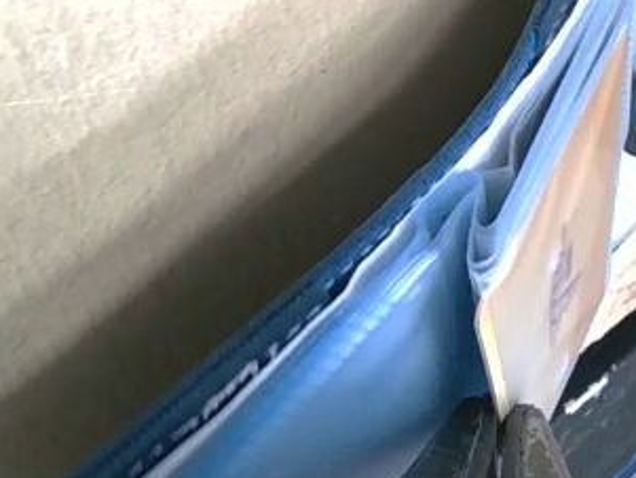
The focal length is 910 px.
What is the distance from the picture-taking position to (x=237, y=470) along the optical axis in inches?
4.87

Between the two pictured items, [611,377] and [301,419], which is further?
[611,377]

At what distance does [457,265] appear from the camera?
0.431ft

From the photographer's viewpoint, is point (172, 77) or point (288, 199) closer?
point (172, 77)

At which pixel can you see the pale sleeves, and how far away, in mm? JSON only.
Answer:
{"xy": [315, 432], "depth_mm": 128}

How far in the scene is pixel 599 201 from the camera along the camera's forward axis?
16.7cm

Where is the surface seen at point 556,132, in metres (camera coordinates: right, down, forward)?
(0.037, -0.017, 0.138)

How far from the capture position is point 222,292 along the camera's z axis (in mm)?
137

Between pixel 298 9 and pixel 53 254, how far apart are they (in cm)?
4.2

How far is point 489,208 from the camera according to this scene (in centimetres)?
13.4

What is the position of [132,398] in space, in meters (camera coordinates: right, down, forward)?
(-0.025, 0.022, 0.136)

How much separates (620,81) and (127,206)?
0.284 ft

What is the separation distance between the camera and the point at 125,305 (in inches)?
5.01

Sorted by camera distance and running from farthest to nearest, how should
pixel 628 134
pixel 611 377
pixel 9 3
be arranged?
pixel 611 377 > pixel 628 134 > pixel 9 3

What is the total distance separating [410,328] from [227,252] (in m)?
0.028

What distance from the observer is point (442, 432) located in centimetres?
12.4

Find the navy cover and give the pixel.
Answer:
(195, 390)

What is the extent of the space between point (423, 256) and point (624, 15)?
57mm

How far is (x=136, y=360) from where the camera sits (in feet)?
0.437
